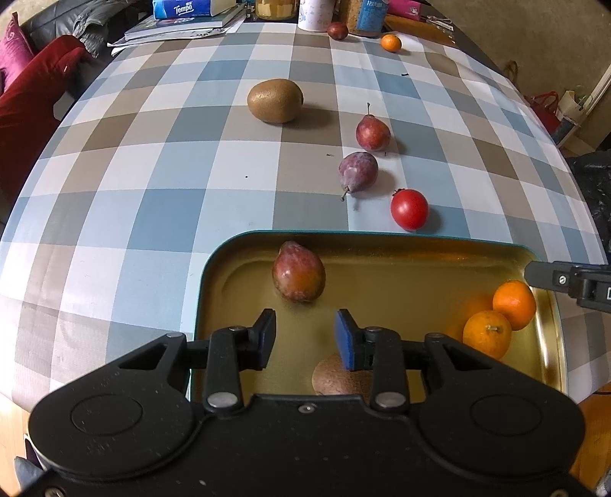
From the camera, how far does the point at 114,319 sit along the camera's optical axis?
185mm

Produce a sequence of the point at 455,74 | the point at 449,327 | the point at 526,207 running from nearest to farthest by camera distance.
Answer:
the point at 449,327 < the point at 526,207 < the point at 455,74

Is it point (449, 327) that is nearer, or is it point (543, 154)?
point (449, 327)

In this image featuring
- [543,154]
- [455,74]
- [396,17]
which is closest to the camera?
[543,154]

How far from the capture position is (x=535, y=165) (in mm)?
332

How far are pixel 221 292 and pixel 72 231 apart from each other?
17.9 cm

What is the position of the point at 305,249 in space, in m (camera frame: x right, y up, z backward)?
(-0.002, 0.000, -0.194)

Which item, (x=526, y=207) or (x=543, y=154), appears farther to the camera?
(x=543, y=154)

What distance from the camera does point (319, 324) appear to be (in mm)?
201

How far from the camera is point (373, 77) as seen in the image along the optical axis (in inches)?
14.28

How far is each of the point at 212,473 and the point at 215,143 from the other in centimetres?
28.9

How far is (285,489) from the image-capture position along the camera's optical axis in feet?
0.118

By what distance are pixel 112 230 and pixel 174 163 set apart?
0.090 m

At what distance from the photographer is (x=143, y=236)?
21.9 cm

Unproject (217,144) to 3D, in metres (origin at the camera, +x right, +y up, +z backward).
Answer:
(-0.094, 0.109, -0.271)

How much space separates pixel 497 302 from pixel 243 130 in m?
0.298

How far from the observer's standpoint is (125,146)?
262mm

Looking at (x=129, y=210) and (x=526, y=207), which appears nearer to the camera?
(x=129, y=210)

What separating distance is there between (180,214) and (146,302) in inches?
3.23

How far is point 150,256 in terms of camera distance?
21.2 cm

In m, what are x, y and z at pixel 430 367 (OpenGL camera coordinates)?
(0.041, -0.039, -0.083)

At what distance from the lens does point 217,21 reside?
40.3 cm

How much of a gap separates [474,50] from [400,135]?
1.925ft
